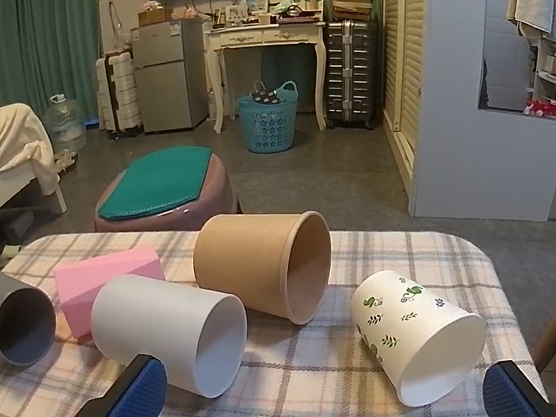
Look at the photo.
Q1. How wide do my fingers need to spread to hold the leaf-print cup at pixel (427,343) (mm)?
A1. 60

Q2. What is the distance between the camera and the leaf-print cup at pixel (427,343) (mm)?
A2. 203

